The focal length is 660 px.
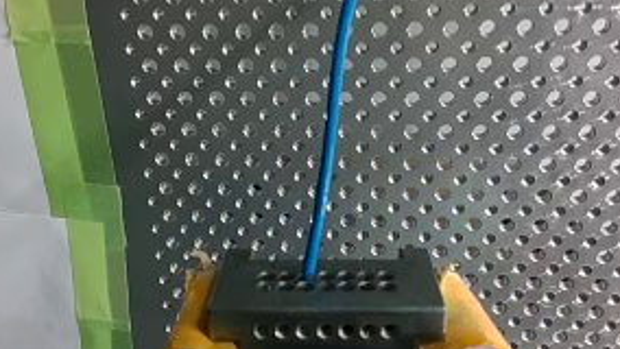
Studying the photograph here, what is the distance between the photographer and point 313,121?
40.4cm

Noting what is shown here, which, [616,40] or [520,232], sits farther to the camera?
[520,232]

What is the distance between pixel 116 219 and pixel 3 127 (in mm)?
93

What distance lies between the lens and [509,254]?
0.419 metres

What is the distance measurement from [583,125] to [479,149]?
60 millimetres

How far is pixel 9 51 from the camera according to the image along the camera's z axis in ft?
1.363

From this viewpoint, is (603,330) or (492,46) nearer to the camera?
(492,46)

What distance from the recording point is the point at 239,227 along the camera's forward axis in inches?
17.25

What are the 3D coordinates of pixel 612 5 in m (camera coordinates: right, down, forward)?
(0.163, -0.091, 0.359)

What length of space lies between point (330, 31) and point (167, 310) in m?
0.230

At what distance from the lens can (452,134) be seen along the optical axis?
1.296ft

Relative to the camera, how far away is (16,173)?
0.446 m

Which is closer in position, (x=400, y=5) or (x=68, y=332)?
(x=400, y=5)

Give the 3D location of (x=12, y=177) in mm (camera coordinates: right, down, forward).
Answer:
(-201, 2, 448)

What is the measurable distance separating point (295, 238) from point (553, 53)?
193mm

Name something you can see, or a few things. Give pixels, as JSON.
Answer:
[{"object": "blue cable", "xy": [332, 145]}, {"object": "connector", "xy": [326, 304]}]

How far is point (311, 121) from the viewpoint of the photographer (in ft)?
1.326

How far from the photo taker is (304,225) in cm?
43.0
